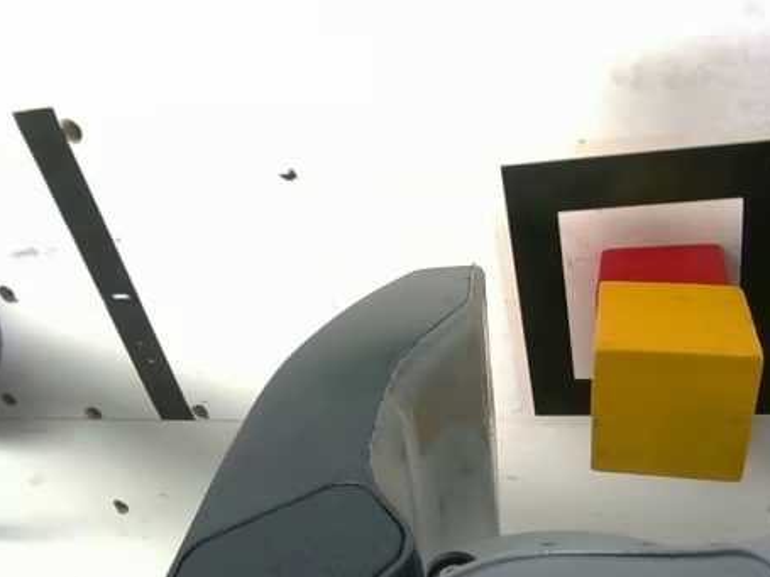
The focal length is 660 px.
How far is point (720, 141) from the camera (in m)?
0.21
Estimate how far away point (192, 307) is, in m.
0.29
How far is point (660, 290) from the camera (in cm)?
19.3
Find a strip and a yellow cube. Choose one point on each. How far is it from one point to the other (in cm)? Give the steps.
Strip: at (38, 126), depth: about 25.8 cm
Yellow cube: at (677, 354), depth: about 16.4 cm
Gap across the image: about 23.9 cm
Depth gap = 25.8 - 16.4 = 9.4 cm
Straight-line distance = sqrt(gap across the image^2 + depth gap^2) = sqrt(23.9^2 + 9.4^2) = 25.7 cm
